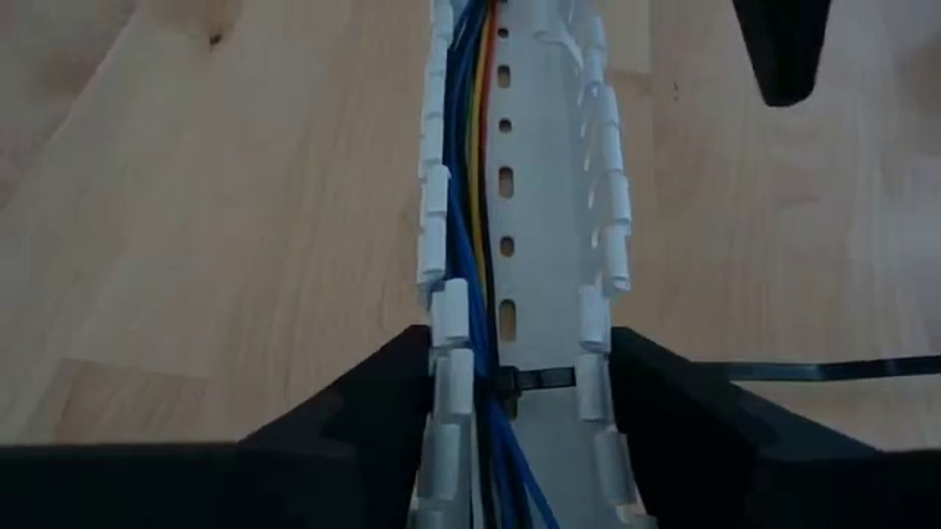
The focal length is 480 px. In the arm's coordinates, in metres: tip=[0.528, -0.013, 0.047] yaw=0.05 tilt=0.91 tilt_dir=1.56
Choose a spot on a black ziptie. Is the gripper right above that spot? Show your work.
Black ziptie: at (537, 381)
Spot straight below the gripper: (513, 364)
Error right in the picture ≈ 0.006 m
Error up in the picture ≈ -0.003 m
Picture right, in the arm's axes = (cos(yaw), sin(yaw)) = (cos(0.05), sin(0.05)) = (0.999, 0.050)
Picture up, in the arm's axes = (-sin(yaw), cos(yaw)) = (-0.050, 0.999)
Move = error right * picture right + error up * picture up = 0.006 * (0.999, 0.050) + (-0.003) * (-0.050, 0.999) = (0.006, -0.003) m
New position = tip + move = (0.528, -0.013) + (0.006, -0.003) = (0.534, -0.016) m
Length of the move = sqrt(0.006^2 + (-0.003)^2) = 0.007 m
Lined up (within 0.02 m)? 0.007 < 0.02, so yes
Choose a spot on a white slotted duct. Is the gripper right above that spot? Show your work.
White slotted duct: at (547, 191)
Spot straight below the gripper: (513, 364)
Error right in the picture ≈ 0.011 m
Error up in the picture ≈ 0.051 m
Picture right, in the arm's axes = (cos(yaw), sin(yaw)) = (cos(0.05), sin(0.05)) = (0.999, 0.050)
Picture up, in the arm's axes = (-sin(yaw), cos(yaw)) = (-0.050, 0.999)
Move = error right * picture right + error up * picture up = 0.011 * (0.999, 0.050) + 0.051 * (-0.050, 0.999) = (0.008, 0.051) m
New position = tip + move = (0.528, -0.013) + (0.008, 0.051) = (0.536, 0.038) m
Length of the move = sqrt(0.008^2 + 0.051^2) = 0.052 m
Lined up (within 0.02 m)? 0.052 >= 0.02, so no
